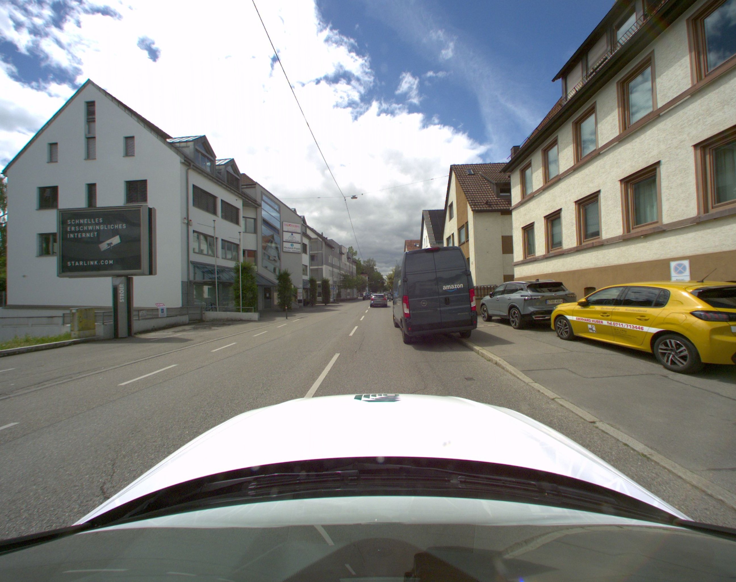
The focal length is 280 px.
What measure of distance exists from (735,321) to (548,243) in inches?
321

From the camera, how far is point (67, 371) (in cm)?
633

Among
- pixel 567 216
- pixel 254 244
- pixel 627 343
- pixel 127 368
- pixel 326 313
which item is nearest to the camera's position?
pixel 627 343

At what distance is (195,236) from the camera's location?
22.0 m

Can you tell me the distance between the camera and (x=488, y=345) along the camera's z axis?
23.2 ft

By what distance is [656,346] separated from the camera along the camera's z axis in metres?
4.79

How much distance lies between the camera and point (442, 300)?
752 centimetres

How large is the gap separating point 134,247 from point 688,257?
1769 centimetres

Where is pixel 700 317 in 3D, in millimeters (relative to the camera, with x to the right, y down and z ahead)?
(4959, 419, 4165)

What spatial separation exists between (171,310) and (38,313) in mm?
12648

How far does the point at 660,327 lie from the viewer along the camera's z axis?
467 centimetres

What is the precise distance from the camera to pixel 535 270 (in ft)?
41.0

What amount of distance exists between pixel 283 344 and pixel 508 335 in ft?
23.1

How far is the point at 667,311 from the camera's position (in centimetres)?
460

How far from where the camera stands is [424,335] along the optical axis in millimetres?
8363

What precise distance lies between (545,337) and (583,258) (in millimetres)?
4069

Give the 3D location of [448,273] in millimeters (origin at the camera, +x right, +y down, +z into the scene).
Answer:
(2073, -437, 7589)

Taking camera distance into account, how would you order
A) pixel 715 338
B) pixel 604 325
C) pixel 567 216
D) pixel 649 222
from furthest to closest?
pixel 567 216, pixel 649 222, pixel 604 325, pixel 715 338

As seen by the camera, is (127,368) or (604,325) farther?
(127,368)

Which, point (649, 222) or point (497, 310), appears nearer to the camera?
point (649, 222)

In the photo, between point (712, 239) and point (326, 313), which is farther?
point (326, 313)

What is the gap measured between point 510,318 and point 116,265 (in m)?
15.5

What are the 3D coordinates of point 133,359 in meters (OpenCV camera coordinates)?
(-6.45, 1.87, 7.40)
